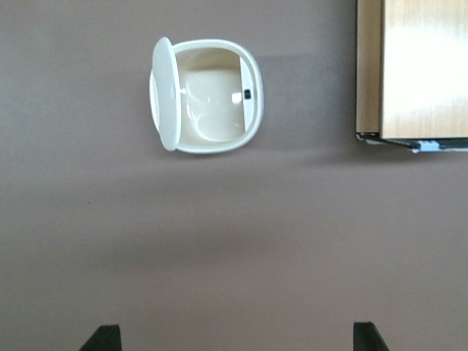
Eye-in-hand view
[request] In this image, is the trash can narrower than 5.6 cm?
[reply] nope
[request] The trash can and the wooden box: which is further from the camera?
[reply] trash can
